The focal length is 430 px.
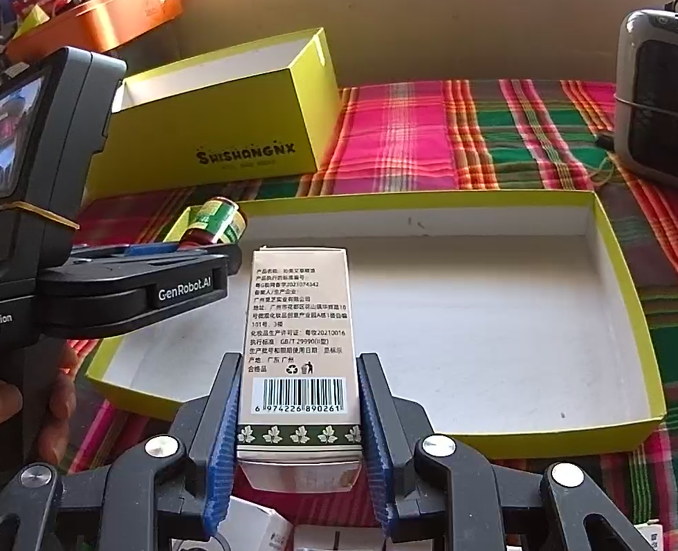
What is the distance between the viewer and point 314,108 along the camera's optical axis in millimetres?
348

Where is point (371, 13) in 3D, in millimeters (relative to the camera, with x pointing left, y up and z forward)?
(-52, 363, 515)

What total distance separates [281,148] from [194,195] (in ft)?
0.32

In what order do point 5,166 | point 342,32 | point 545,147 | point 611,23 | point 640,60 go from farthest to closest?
1. point 342,32
2. point 611,23
3. point 545,147
4. point 640,60
5. point 5,166

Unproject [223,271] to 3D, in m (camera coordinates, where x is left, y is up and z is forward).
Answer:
(0.048, 0.002, 0.176)

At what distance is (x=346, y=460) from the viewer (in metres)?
0.09

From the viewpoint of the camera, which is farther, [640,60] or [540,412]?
[640,60]

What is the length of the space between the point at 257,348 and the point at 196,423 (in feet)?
0.10

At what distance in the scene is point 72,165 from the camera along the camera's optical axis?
0.381 ft

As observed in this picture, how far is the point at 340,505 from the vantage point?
0.547ft

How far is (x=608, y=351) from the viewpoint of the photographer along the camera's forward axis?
18.6cm

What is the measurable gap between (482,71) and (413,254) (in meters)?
0.41

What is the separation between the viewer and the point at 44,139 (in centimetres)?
10.5

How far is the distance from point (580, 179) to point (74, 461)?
1.286 ft

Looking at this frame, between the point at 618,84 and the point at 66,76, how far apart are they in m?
0.34

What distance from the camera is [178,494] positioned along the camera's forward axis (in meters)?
0.07

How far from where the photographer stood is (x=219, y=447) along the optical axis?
0.261 feet

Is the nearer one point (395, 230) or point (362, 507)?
point (362, 507)

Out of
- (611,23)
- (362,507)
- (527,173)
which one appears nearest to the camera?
(362,507)

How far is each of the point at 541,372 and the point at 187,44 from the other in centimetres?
69.3

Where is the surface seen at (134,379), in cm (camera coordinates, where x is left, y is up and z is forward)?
(12.2, -6.4, 23.2)

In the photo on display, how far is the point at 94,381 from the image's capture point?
0.644ft

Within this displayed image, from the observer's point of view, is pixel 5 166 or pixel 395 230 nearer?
pixel 5 166
